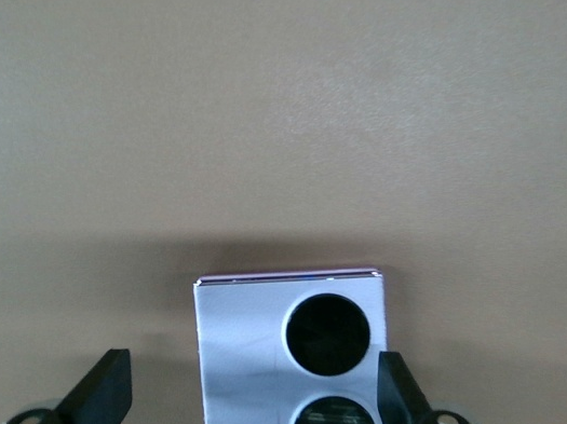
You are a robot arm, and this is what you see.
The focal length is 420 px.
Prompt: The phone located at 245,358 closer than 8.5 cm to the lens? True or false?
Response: False

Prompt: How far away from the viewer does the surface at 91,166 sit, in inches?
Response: It's 7.0 in away.

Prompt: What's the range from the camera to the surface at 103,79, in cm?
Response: 17.4 cm from the camera.

